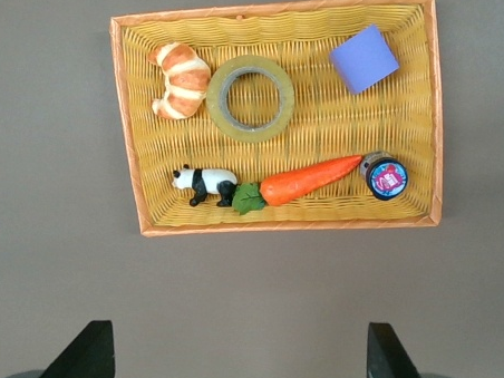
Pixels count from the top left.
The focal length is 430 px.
The lateral and vertical move bringing the gripper in line with the croissant is 93 millimeters left and 175 millimeters up.
For the fingers to point right at the tape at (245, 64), the wrist-cam view says move up.
Judging by eye, the tape is 541 millimeters from the camera.
Along the tool axis, the croissant sits beyond the tool tip by 401 millimeters.
